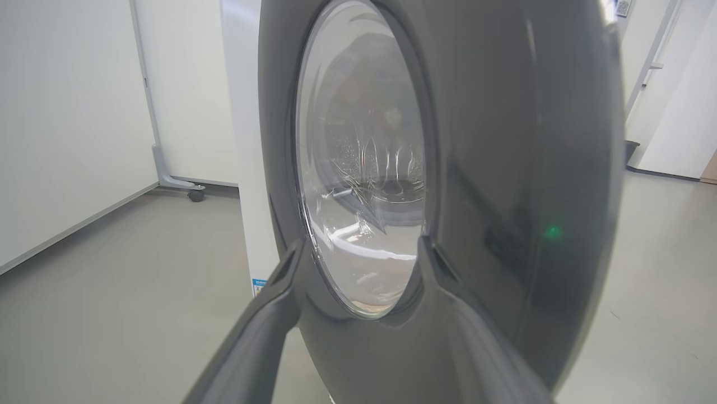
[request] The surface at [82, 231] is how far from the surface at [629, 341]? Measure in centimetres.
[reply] 168.3 cm
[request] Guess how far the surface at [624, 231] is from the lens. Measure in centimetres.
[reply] 129.4 cm
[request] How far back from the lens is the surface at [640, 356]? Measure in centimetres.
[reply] 63.8 cm
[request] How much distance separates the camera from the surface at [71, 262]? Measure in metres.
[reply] 0.750 m
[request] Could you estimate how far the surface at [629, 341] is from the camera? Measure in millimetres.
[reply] 680 mm
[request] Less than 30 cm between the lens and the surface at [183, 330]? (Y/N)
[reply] N
